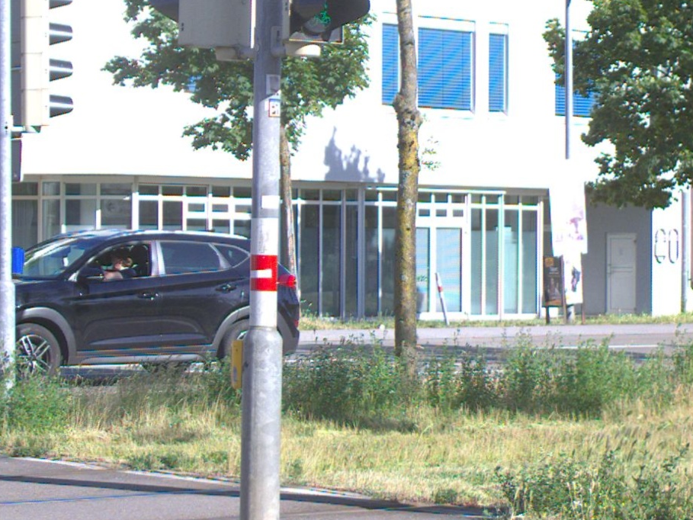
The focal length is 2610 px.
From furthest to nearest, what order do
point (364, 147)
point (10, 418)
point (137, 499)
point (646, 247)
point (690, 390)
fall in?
point (646, 247), point (364, 147), point (690, 390), point (10, 418), point (137, 499)

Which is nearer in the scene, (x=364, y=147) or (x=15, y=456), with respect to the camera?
(x=15, y=456)

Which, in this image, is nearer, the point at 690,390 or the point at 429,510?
the point at 429,510

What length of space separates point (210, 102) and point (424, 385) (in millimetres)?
31189

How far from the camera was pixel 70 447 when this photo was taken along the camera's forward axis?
715 inches

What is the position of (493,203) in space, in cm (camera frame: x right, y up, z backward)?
(325, 122, -5777)

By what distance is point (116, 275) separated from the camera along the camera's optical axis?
87.3 ft

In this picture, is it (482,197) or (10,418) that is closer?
(10,418)

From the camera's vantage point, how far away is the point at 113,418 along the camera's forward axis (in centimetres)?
1960

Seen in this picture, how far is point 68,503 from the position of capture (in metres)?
14.4

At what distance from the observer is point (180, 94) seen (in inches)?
2017

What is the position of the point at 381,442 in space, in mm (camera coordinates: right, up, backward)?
(249, -1300, -18706)

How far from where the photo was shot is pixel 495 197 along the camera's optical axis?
5777cm

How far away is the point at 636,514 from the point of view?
12.9m

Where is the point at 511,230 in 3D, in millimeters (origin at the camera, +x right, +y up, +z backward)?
(3670, 650, -58117)

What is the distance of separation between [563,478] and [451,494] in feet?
4.97

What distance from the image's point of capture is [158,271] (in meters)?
27.5

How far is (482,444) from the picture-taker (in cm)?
1787

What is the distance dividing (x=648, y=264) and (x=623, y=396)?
137 ft

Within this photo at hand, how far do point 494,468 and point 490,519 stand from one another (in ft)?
9.75

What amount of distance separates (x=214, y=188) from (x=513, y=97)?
8524 mm

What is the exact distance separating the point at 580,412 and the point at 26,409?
5025 millimetres

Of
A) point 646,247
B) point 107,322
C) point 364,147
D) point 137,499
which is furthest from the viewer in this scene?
point 646,247
